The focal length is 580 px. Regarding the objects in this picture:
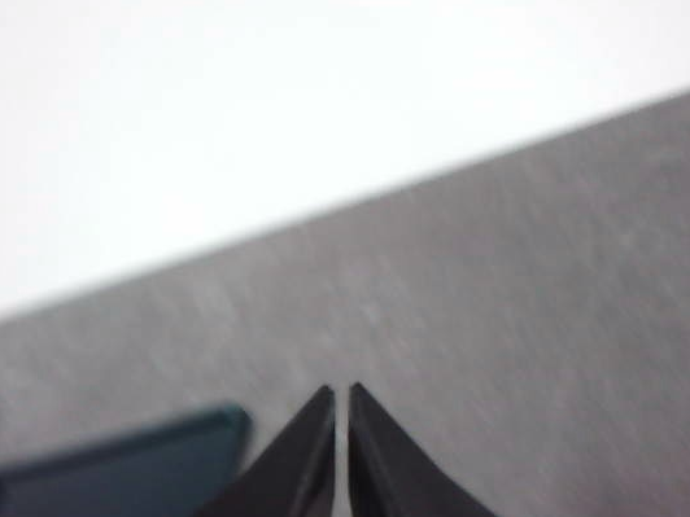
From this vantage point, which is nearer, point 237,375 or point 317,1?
point 237,375

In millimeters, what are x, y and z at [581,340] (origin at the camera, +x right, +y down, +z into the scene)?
(159, 55, 395)

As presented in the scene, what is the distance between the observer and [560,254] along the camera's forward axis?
0.497 meters

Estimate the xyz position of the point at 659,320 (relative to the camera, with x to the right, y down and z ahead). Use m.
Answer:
(0.206, 0.041, 0.388)

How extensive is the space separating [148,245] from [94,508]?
44.7cm

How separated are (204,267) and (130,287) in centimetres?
10.8

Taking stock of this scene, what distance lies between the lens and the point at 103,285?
0.804 m

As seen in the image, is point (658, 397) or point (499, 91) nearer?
point (658, 397)

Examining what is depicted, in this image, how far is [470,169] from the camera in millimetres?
739

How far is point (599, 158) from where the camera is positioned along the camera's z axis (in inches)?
25.16

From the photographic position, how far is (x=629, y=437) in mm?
316

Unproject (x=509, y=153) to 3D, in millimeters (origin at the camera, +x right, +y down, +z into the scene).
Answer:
(206, -132, 740)

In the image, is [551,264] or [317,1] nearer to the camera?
[551,264]

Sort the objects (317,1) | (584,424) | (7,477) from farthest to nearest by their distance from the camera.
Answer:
(317,1), (7,477), (584,424)

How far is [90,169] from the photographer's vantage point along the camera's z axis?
74.2 cm

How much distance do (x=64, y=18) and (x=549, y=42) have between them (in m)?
0.549

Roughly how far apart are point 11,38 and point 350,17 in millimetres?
386

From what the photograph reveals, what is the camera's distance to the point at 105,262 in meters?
0.803

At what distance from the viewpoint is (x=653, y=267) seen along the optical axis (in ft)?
1.443

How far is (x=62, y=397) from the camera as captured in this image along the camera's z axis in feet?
1.844

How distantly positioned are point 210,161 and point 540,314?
0.471 metres

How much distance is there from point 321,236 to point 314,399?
595 mm

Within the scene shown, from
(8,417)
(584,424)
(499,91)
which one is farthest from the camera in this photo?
(499,91)
